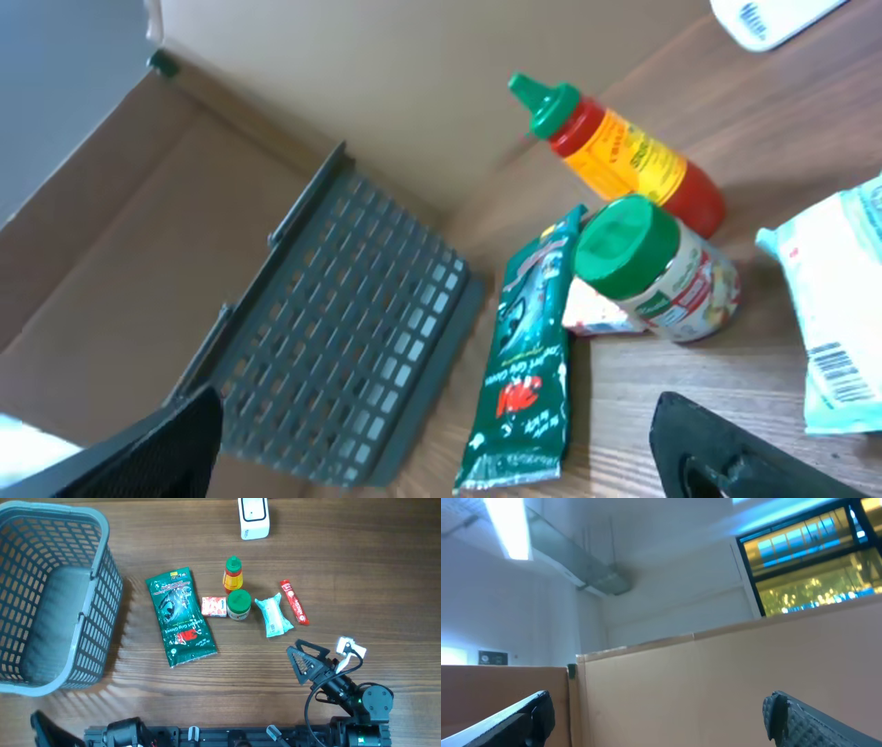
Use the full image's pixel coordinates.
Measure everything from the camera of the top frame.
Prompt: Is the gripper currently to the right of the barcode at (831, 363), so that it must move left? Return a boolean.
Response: False

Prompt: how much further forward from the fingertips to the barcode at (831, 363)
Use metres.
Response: 0.079 metres.

